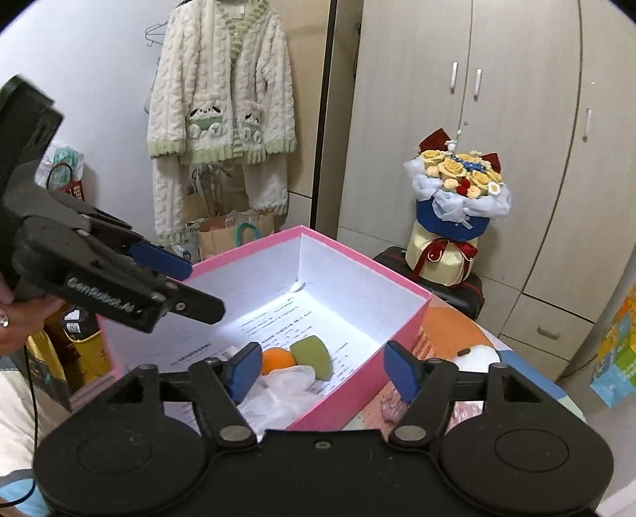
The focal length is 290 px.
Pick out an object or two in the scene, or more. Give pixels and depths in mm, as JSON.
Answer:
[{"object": "crumpled white bag", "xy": [278, 390], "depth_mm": 261}, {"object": "cream cardigan", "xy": [223, 100], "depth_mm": 788}]

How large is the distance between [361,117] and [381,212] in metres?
0.324

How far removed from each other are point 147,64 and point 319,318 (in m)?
1.428

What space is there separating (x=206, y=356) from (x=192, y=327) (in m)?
0.038

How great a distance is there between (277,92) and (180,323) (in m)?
0.932

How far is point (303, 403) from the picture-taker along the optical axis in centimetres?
25.2

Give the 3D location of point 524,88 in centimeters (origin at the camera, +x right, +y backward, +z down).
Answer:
(56.5, -54.5, -53.4)

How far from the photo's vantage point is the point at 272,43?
0.798 m

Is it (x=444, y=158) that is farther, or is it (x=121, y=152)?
(x=121, y=152)

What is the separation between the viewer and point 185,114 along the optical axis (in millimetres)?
740

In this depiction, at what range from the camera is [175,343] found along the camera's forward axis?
31.5cm

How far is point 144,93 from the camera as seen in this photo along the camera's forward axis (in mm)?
1008

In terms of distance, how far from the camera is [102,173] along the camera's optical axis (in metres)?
1.048

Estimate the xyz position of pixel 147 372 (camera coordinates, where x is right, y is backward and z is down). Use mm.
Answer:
(-54, -78, 28)

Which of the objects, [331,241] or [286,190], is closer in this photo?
[331,241]

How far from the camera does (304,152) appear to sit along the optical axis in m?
1.124

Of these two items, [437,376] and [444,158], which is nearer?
[437,376]

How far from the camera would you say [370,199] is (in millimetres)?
964
